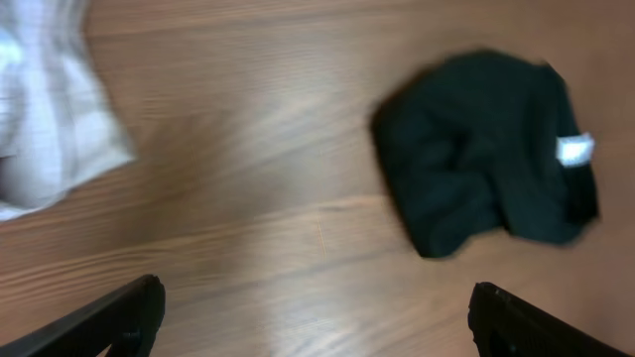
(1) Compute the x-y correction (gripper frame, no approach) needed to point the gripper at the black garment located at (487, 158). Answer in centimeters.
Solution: 17.7 cm right and 5.6 cm down.
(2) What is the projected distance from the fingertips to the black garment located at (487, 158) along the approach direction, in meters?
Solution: 0.241 m.
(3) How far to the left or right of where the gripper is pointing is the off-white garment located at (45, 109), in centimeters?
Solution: 24.3 cm left.
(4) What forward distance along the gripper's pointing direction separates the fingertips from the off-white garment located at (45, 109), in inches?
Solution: 8.3 in.
